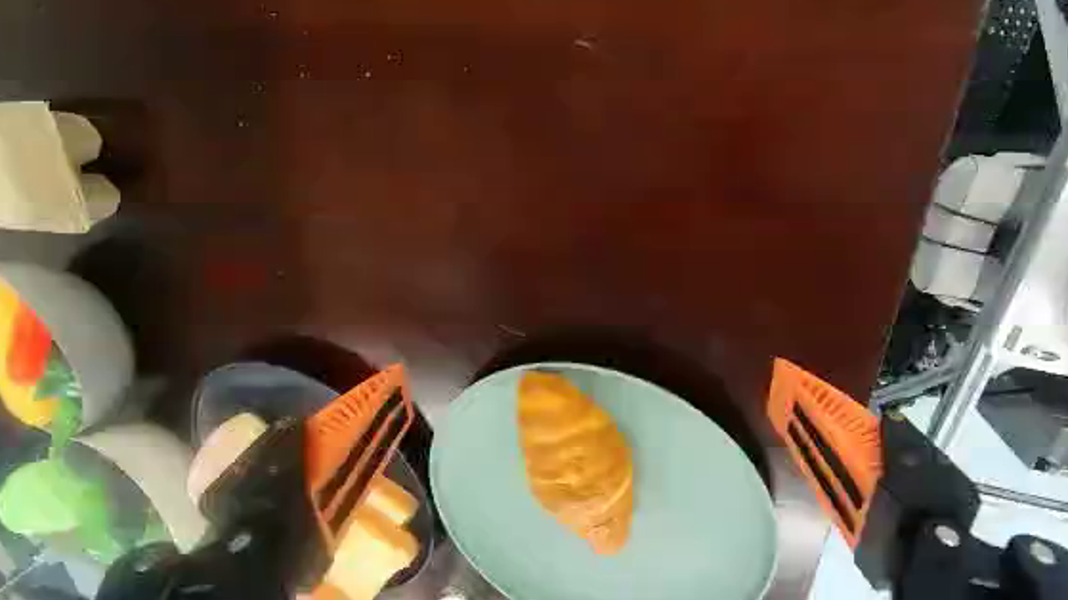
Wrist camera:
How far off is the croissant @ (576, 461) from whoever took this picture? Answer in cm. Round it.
That's 27 cm.
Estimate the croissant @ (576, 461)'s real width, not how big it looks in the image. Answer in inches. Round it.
3 in
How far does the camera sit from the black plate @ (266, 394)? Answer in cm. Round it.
Maybe 38 cm.
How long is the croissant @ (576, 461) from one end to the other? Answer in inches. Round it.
It comes to about 4 in.
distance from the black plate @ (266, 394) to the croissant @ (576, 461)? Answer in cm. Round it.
About 29 cm, straight-line.
